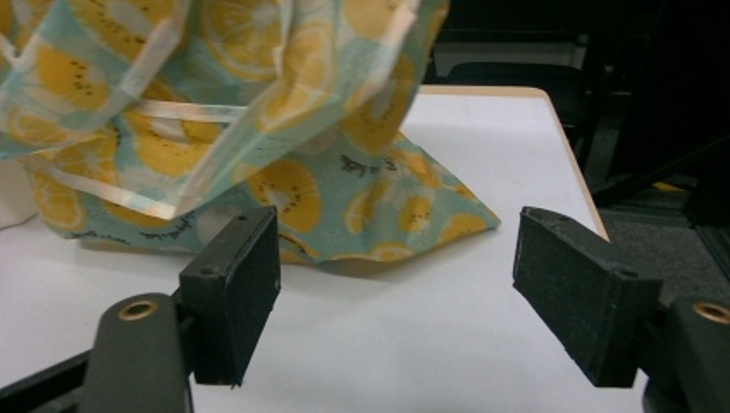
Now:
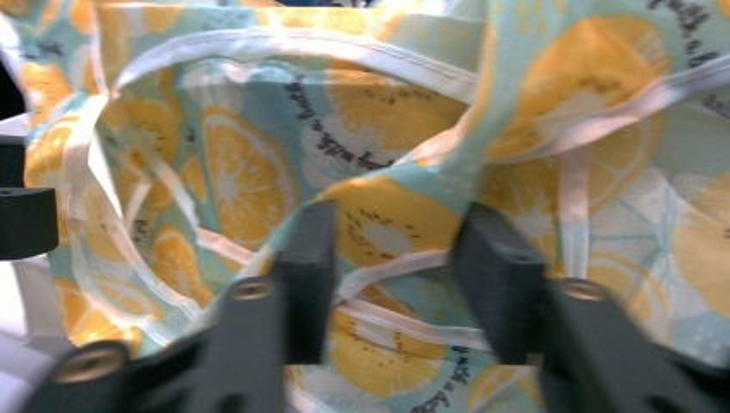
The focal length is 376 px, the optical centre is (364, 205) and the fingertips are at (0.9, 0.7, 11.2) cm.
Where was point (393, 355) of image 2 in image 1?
[187, 146]
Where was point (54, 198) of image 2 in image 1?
out of view
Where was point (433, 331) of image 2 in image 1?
[204, 110]
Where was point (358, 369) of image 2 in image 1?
[159, 159]
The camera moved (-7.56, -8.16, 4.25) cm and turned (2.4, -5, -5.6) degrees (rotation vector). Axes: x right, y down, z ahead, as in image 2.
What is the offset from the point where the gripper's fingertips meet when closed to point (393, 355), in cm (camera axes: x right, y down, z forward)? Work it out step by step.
Same point in image 1: (187, 146)
Lens distortion: small
Corrected for the turn = (187, 146) rotated by (-2.4, 5, 5.6) degrees = (232, 149)
Shift in y = 149 - 355 = -206 px
Pixels from centre = 149 - 205 = -56 px
Depth = (focal length * move down - pixels from centre * move ahead) / shift = (376 * (-8.16) - (-56) * 4.25) / (-206) = (-3068.16 - (-238)) / (-206) = -2830.16 / (-206) = 13.7 cm
Right of the camera = (x - centre x) * depth / focal length = (393 - 364) * 13.7 / 376 = 1.1 cm
Down from the camera = (y - centre y) * depth / focal length = (355 - 205) * 13.7 / 376 = 5.5 cm
From the fingertips = (right, down, depth) - fingertips = (1.1, 5.5, 13.7) - (0.9, 0.7, 11.2) = (0.2, 4.8, 2.5) cm
Between the fingers? no
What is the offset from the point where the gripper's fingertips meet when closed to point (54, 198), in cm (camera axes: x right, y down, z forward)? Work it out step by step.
Same point in image 1: out of view, so can't triangulate
Depth by eye: about 13.7 cm
Right of the camera = (x - centre x) * depth / focal length = (54 - 364) * 13.7 / 376 = -11.3 cm
Down from the camera = (y - centre y) * depth / focal length = (198 - 205) * 13.7 / 376 = -0.3 cm
From the fingertips = (right, down, depth) - fingertips = (-11.3, -0.3, 13.7) - (0.9, 0.7, 11.2) = (-12.2, -1.0, 2.5) cm
Between the fingers? no
